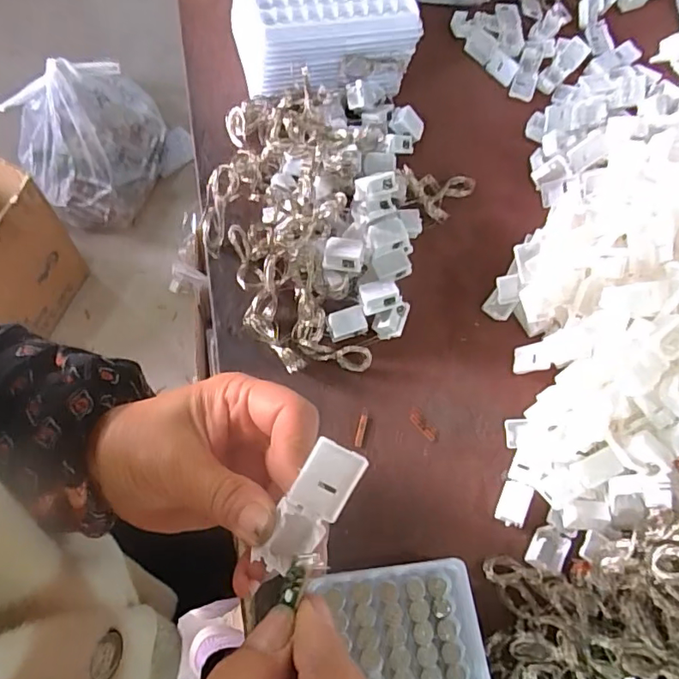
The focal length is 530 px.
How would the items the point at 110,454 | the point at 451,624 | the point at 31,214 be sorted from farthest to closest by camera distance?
the point at 31,214 > the point at 451,624 > the point at 110,454

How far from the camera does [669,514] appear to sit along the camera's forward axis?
315mm

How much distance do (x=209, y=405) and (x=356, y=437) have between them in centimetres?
15.0

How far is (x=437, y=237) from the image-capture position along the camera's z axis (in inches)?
16.97

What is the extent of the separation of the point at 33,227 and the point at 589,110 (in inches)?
35.08

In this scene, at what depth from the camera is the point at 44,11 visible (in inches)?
56.12

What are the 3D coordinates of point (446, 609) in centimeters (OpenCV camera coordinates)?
(6.1, 15.6, 30.0)

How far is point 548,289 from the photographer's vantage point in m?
0.380

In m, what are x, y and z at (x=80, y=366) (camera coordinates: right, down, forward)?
(-0.125, 0.014, 0.246)

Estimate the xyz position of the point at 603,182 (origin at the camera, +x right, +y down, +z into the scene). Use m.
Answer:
(0.199, -0.118, 0.434)

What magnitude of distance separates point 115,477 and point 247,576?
0.238 ft

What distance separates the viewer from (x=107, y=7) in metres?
1.485

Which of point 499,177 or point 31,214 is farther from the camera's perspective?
point 31,214

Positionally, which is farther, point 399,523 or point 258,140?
point 258,140

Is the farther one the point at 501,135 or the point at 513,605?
the point at 501,135

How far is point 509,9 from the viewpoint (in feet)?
1.741

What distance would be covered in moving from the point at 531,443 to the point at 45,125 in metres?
1.189

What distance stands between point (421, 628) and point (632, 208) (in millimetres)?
314

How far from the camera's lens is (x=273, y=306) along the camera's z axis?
0.376 meters

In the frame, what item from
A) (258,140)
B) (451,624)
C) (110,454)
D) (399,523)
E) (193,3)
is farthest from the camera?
(193,3)

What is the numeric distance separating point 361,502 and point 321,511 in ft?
0.513

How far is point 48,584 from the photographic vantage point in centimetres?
22.4

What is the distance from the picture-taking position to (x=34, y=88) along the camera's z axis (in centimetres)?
108.0
